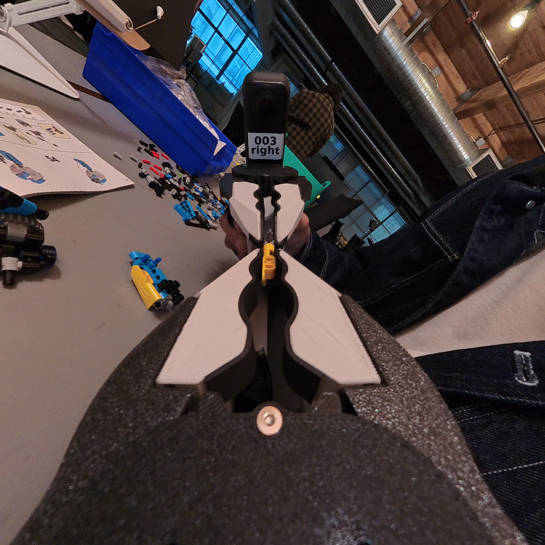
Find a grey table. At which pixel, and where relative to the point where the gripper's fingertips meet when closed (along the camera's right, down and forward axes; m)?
(76, 339), offset (-0.122, 0.056, -0.010)

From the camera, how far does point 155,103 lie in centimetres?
45.5

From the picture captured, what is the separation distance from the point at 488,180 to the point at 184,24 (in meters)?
0.562

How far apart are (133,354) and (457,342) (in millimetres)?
281

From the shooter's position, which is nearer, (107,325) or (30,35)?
(107,325)

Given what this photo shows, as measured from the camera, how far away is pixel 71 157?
9.95 inches

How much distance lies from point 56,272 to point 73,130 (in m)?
0.252

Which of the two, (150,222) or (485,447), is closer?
(485,447)

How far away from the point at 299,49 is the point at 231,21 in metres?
1.667

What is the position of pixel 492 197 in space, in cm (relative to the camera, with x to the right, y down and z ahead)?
(25.3, -8.6, 26.3)

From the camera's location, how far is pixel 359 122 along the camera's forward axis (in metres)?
4.702

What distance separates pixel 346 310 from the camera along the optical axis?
8.8cm

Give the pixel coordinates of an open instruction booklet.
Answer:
(53,156)

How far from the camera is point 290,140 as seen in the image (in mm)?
1637

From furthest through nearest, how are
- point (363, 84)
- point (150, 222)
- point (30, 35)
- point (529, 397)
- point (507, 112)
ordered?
point (363, 84) → point (507, 112) → point (30, 35) → point (150, 222) → point (529, 397)

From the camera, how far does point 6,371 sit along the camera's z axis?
0.112 metres

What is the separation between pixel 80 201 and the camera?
22.2cm

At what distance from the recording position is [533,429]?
153 mm

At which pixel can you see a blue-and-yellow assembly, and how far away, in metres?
(150, 280), 0.199 metres

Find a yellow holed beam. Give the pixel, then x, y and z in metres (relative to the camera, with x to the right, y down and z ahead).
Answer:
(268,264), at (-0.002, -0.005, 0.127)

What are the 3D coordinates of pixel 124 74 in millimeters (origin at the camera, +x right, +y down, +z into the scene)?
(-284, -380, 438)

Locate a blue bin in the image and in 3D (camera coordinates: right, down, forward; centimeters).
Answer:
(153,97), at (-23.5, -34.5, 45.1)
